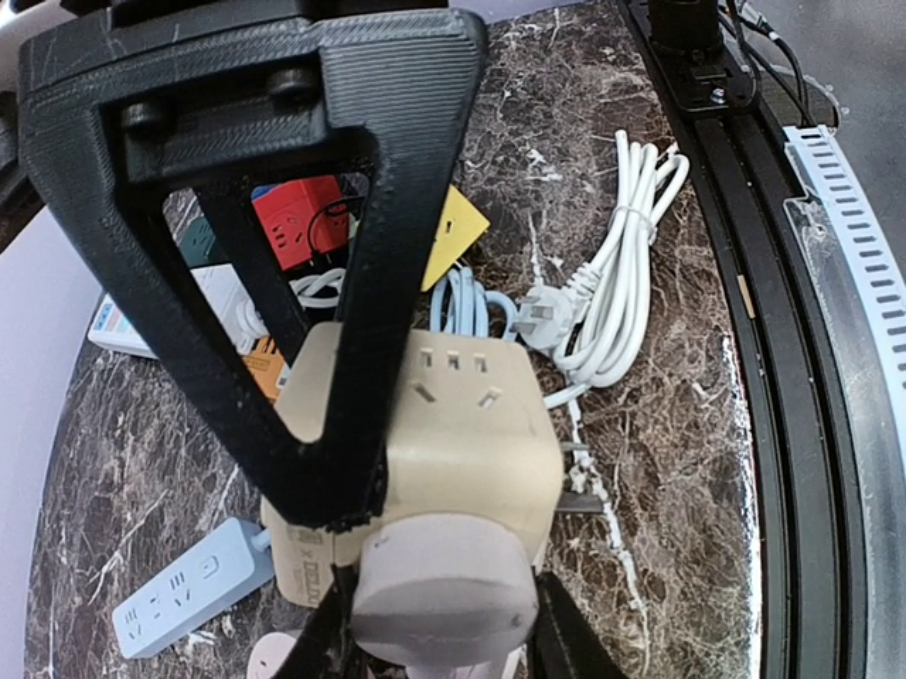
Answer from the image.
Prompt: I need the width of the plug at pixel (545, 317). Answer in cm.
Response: About 3.0 cm, judging by the image.

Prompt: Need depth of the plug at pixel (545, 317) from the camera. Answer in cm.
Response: The depth is 25.7 cm.

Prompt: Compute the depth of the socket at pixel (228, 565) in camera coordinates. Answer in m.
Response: 0.268 m or so.

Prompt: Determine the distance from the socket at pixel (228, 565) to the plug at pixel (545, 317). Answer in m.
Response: Around 0.248 m, point to point.

